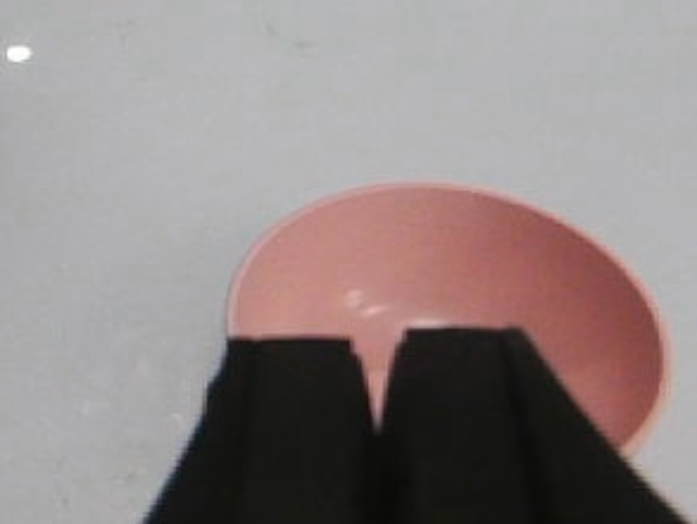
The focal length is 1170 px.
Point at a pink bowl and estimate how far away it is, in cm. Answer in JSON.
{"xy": [369, 263], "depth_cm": 40.7}
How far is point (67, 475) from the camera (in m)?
0.365
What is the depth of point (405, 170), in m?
0.514
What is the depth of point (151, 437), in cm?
38.0
